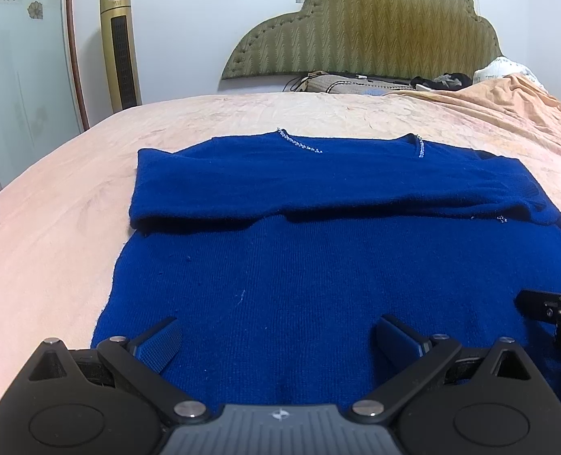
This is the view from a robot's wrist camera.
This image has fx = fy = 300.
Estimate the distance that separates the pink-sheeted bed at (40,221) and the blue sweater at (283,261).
24.9 centimeters
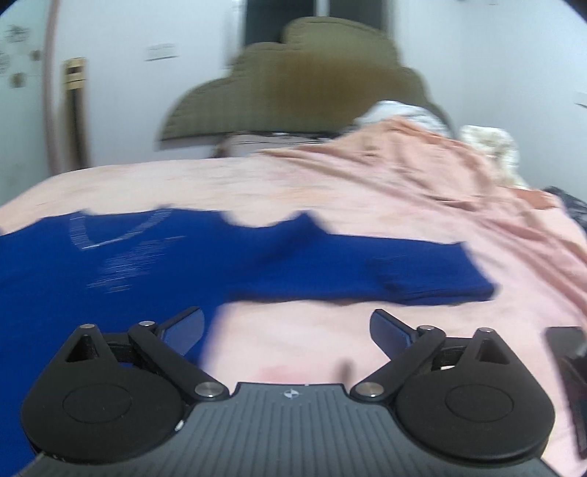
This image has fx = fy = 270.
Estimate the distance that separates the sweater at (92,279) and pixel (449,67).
243.5 centimeters
